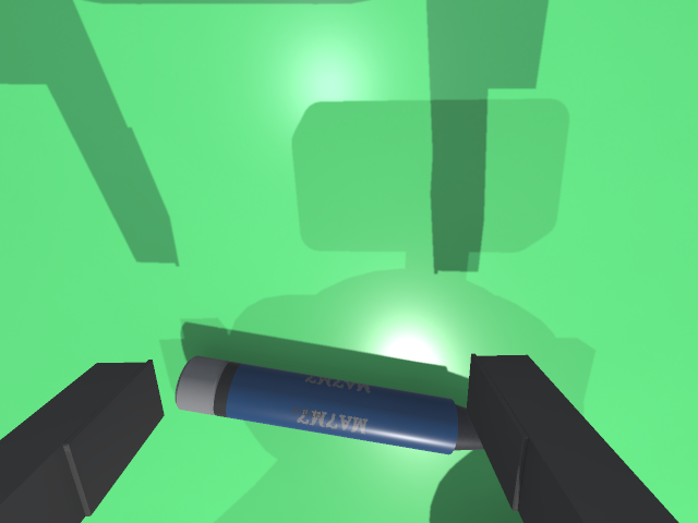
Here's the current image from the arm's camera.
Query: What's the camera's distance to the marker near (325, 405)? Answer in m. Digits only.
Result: 0.099
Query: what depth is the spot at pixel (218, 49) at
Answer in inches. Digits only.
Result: 3.2
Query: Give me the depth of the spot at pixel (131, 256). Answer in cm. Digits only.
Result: 10.1
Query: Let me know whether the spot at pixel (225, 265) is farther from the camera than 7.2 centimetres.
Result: Yes
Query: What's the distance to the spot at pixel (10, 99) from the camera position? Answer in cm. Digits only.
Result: 8.8
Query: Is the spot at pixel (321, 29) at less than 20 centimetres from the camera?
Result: Yes
